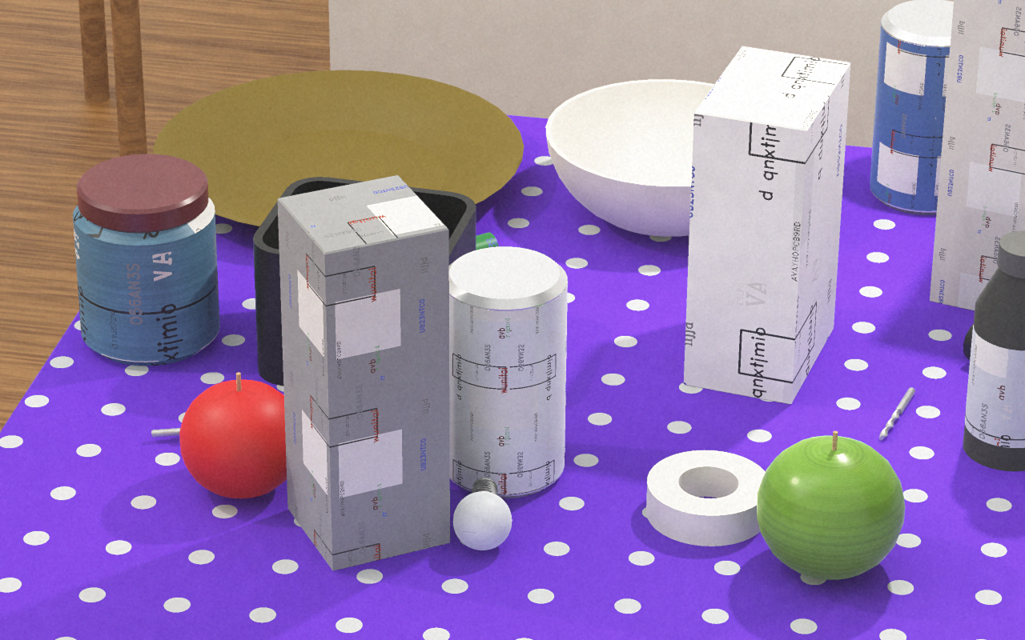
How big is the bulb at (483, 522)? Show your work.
Physical size ≈ 3.0 cm
Edge pixels: (469, 495), (496, 547)
Size in the image = √((496 − 469)² + (547 − 495)²) = 59 px
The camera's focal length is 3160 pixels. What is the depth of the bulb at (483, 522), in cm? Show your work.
Depth = focal length × physical size / size in the image = 3160 × 3.0 / 59 = 160.7 cm
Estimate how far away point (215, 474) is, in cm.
165.9
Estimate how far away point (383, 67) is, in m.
2.482
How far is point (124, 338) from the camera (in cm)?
179.6
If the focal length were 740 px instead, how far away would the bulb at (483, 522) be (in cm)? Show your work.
Depth = focal length × physical size / size in the image = 740 × 3.0 / 59 = 37.6 cm
